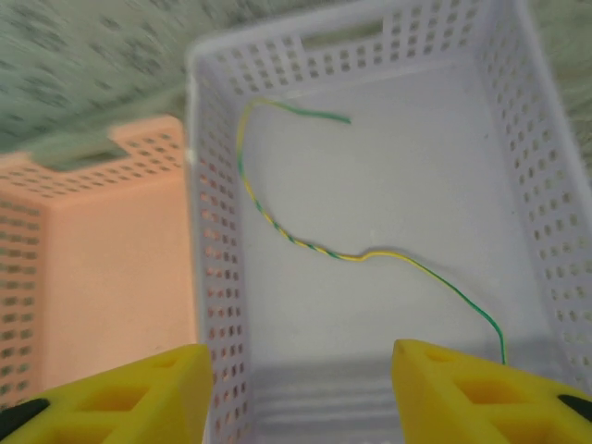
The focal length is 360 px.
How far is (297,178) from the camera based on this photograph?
0.335 meters

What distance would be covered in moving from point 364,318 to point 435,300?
0.058m

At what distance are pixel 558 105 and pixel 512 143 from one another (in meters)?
0.058

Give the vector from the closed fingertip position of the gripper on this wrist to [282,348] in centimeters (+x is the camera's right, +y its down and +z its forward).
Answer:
(-1.3, 7.0, 20.9)

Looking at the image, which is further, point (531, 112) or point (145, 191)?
point (145, 191)

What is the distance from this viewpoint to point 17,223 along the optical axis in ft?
1.132

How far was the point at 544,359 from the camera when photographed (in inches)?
10.45

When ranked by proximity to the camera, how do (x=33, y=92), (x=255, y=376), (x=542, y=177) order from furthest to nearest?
1. (x=33, y=92)
2. (x=255, y=376)
3. (x=542, y=177)

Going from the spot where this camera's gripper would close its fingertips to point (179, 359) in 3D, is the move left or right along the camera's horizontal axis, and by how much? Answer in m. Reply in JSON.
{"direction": "left", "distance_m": 0.027}

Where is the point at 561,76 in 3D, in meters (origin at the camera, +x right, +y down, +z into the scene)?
(0.233, -0.129, 0.316)

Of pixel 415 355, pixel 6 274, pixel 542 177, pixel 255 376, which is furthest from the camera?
pixel 6 274

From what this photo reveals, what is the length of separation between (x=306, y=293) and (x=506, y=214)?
177mm

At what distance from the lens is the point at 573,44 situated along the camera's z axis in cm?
32.1

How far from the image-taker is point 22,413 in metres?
0.061

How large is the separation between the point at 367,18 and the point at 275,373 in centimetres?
29.7

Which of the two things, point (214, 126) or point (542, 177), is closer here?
point (542, 177)

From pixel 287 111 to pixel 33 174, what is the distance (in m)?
0.239

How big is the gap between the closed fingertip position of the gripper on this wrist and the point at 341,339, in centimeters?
21.4

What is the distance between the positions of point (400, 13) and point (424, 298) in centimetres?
22.8

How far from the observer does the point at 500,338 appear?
272mm

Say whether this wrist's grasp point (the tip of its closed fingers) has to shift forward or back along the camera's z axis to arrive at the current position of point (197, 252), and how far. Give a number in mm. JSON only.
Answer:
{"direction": "forward", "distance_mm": 160}

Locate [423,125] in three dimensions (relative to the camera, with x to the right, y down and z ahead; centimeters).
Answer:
(11.3, -8.8, 32.4)

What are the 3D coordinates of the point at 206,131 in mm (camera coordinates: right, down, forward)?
(-74, -74, 295)

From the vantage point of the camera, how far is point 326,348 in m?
0.297

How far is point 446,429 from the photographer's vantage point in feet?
0.205

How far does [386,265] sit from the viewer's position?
30.3 centimetres
